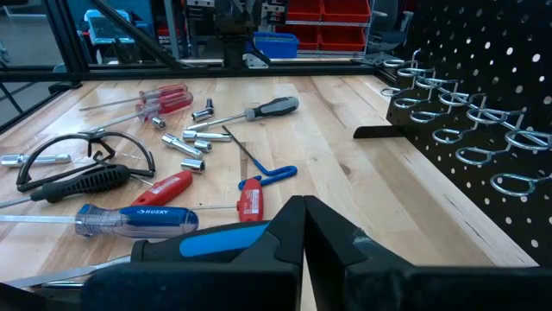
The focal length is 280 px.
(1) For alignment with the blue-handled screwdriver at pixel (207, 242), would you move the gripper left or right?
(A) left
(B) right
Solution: (A) left
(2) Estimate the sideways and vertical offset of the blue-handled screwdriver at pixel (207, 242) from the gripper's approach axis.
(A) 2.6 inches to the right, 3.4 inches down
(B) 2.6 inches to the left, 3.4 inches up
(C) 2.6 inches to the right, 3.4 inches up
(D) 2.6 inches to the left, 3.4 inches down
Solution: (D) 2.6 inches to the left, 3.4 inches down
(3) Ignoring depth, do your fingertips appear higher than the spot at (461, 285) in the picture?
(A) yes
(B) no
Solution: (A) yes
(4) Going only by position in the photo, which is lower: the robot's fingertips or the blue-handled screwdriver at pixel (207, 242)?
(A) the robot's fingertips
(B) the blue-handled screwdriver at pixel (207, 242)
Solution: (B) the blue-handled screwdriver at pixel (207, 242)
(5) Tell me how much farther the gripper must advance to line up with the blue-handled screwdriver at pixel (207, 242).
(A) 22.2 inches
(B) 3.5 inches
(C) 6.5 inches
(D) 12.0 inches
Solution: (B) 3.5 inches
